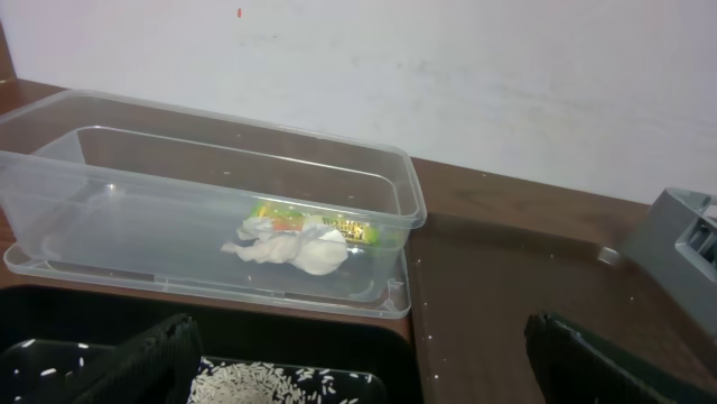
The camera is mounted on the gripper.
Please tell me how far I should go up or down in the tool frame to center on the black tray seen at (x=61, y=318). down: 0.098 meters
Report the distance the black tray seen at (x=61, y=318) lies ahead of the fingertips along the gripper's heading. around 0.105 meters
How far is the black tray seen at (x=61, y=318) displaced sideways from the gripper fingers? left: 0.194 meters
